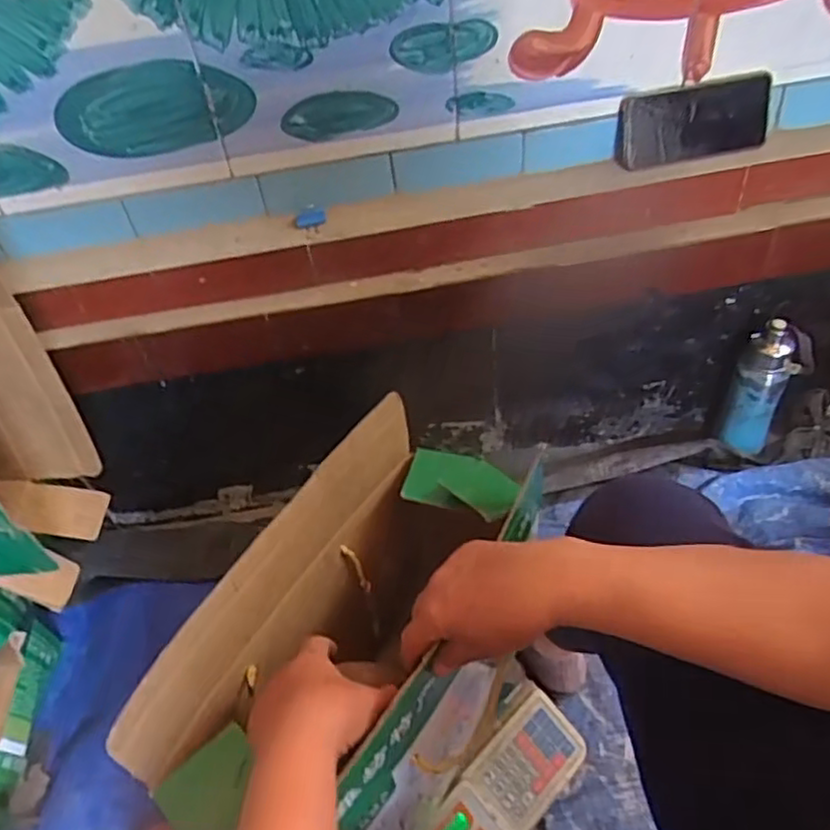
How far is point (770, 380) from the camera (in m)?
0.951
